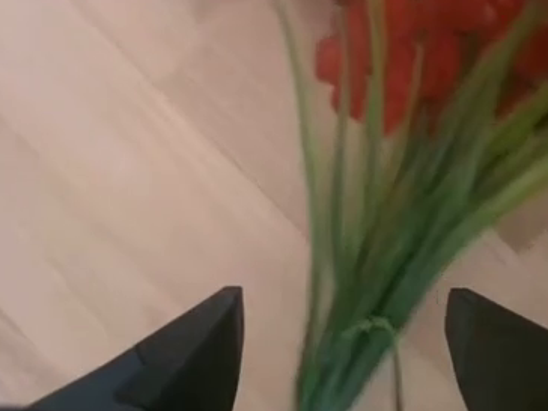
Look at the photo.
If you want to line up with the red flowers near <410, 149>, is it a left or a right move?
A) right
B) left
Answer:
A)
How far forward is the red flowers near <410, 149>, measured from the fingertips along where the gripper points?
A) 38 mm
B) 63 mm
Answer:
B)
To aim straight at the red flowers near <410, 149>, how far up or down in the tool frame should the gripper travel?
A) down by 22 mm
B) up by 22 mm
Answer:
B)
